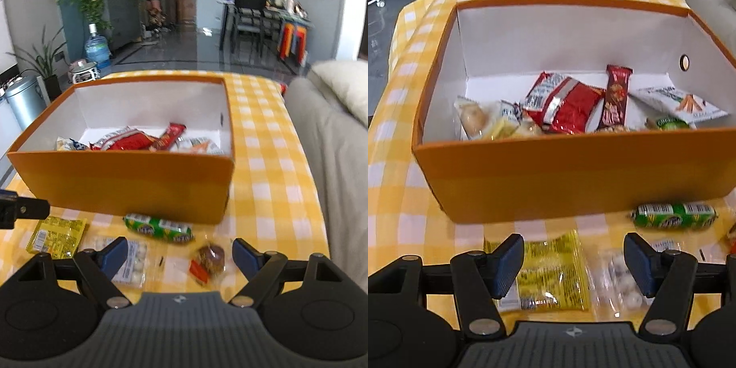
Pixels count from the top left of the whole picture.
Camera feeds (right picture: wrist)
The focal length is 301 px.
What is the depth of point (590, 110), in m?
0.32
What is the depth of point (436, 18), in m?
0.46
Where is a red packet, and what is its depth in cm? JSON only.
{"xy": [568, 103], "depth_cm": 30.6}
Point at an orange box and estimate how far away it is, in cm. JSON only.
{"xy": [597, 178], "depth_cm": 22.3}
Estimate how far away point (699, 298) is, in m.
0.24
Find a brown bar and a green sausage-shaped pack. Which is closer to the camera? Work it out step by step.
Brown bar: pixel (615, 95), depth ≈ 35.0 cm
Green sausage-shaped pack: pixel (675, 215), depth ≈ 26.1 cm
Compare the depths: 26.1 < 35.0
Answer: green sausage-shaped pack
